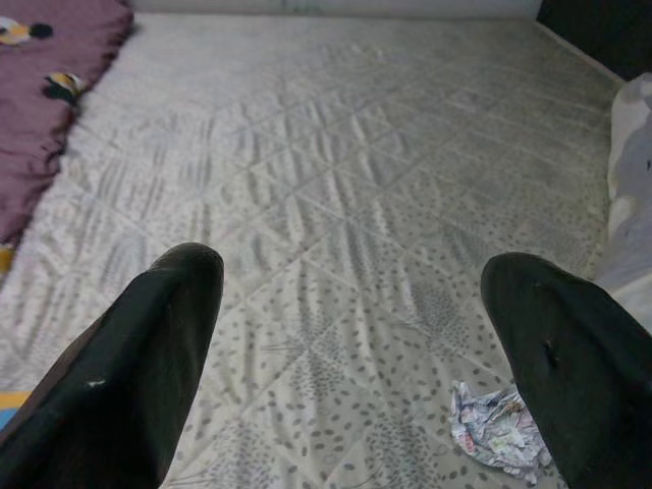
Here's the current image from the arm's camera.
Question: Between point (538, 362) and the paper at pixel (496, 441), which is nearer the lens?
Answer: point (538, 362)

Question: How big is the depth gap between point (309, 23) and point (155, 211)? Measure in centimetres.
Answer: ~56.7 cm

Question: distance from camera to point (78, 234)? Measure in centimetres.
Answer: ~54.1 cm

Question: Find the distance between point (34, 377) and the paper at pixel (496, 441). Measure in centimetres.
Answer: ~43.8 cm

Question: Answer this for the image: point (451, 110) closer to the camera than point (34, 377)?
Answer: nope

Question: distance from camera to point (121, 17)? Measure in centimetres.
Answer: ~97.7 cm

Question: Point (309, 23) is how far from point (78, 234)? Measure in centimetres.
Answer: ~89.8 cm

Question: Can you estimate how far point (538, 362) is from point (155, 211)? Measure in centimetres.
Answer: ~57.6 cm

